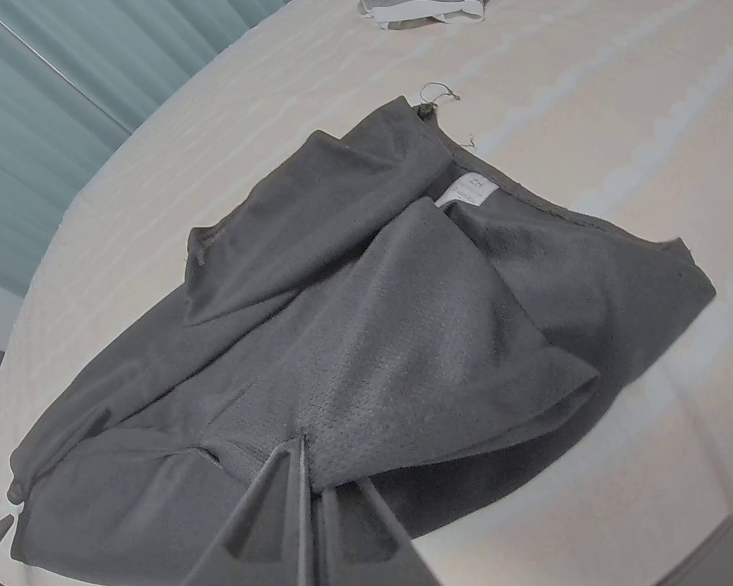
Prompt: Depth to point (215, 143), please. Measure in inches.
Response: Somewhere near 14.2 inches.

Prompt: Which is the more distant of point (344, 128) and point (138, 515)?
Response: That's point (344, 128).

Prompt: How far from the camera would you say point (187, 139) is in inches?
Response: About 17.0 inches from the camera.

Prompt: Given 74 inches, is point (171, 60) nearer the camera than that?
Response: Yes

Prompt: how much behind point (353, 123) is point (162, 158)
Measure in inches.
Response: About 8.6 inches.

